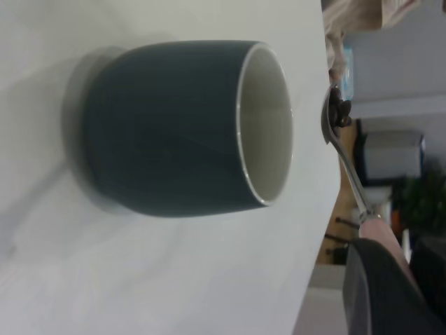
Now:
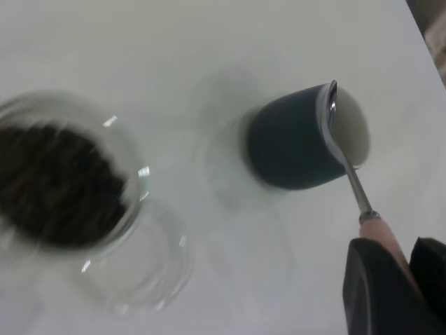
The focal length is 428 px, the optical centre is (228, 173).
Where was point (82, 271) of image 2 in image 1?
out of view
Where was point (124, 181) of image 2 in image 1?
out of view
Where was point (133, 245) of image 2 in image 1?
out of view
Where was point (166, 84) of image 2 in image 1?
out of view
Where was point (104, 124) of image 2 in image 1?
out of view
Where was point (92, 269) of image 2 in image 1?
out of view
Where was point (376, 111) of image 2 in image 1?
hidden
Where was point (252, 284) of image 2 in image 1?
out of view
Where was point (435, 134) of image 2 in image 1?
[313, 130]
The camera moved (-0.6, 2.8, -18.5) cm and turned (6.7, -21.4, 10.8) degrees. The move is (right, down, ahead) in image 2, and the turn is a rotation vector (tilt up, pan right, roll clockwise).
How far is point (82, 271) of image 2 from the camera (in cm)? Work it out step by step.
Match in image 1: out of view, so can't triangulate
Estimated depth: about 29.2 cm
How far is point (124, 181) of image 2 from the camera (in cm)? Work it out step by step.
Match in image 1: out of view, so can't triangulate
Estimated depth: about 25.2 cm
